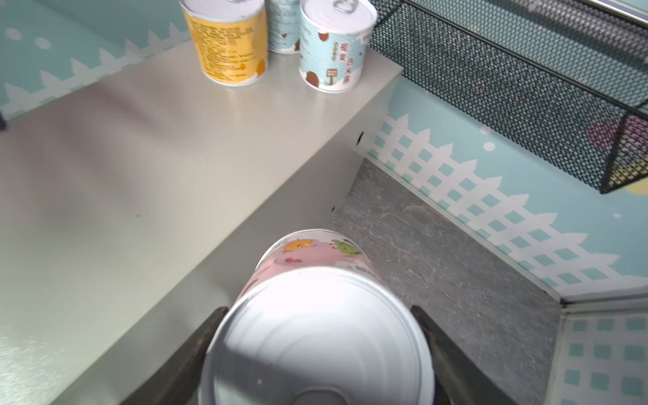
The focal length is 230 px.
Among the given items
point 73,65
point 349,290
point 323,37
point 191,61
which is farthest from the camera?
point 73,65

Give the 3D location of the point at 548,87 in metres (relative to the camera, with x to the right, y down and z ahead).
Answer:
(0.234, -0.101, 0.229)

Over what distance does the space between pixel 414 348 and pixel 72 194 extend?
243mm

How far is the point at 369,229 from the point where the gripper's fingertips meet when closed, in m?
0.495

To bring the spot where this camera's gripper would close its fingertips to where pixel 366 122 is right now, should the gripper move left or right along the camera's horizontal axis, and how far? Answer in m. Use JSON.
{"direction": "right", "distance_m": 0.063}

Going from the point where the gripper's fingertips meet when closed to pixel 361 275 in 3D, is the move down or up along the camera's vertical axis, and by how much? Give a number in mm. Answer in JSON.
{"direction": "up", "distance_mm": 26}

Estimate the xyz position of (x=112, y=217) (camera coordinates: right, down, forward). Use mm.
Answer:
(-152, 17, 167)

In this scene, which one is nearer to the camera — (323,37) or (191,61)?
(323,37)

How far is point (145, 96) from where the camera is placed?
22.2 cm

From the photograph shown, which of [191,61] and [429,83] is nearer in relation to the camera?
[191,61]

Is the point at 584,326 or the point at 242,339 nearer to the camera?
the point at 242,339

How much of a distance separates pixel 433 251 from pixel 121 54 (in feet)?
2.999

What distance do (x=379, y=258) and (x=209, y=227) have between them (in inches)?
17.65

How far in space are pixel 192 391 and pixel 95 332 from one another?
0.110 m

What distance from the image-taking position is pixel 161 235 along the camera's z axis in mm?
165

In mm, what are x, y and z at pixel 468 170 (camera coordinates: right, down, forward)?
(355, -51, 537)

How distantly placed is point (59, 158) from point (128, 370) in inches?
6.50

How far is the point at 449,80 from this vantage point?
0.951 feet

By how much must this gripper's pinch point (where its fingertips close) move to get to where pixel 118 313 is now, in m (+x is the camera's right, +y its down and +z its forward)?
(-0.123, 0.019, 0.046)

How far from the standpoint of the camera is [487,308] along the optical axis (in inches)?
20.34

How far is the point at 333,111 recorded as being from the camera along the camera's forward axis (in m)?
0.244

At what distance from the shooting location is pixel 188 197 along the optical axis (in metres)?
0.181

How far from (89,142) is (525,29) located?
0.541 m

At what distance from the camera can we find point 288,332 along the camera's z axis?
71 millimetres

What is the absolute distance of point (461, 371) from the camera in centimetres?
6.6

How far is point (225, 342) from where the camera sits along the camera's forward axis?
0.071 meters

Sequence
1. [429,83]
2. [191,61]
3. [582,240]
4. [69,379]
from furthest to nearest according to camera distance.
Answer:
[582,240], [429,83], [191,61], [69,379]
